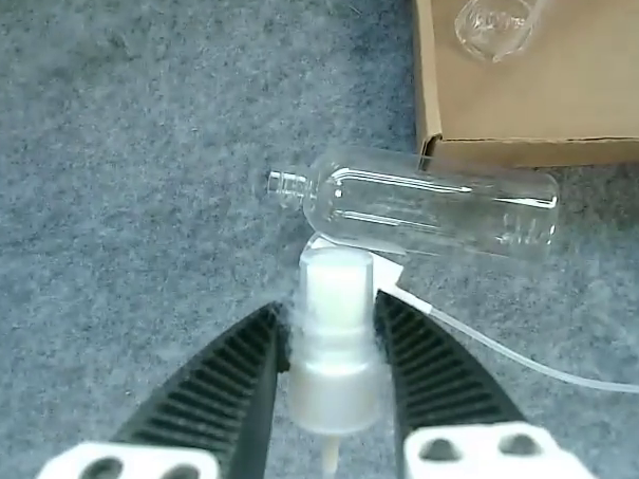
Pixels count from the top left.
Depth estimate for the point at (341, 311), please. Roughly 11.7 centimeters from the viewpoint.
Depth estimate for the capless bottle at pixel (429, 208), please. Roughly 21.4 centimeters from the viewpoint.
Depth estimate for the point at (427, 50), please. Roughly 18.3 centimeters from the viewpoint.
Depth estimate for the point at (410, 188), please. Roughly 21.6 centimeters from the viewpoint.
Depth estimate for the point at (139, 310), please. Roughly 22.0 centimeters from the viewpoint.
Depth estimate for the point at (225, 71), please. Roughly 23.5 centimeters from the viewpoint.
